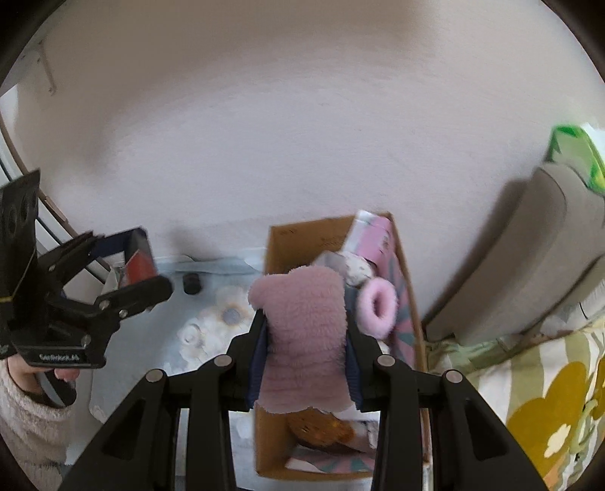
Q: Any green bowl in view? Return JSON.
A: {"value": false}
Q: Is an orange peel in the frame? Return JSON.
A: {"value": false}
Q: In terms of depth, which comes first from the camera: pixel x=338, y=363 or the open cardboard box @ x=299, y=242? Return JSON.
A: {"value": "pixel x=338, y=363"}
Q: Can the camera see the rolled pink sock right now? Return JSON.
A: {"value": true}
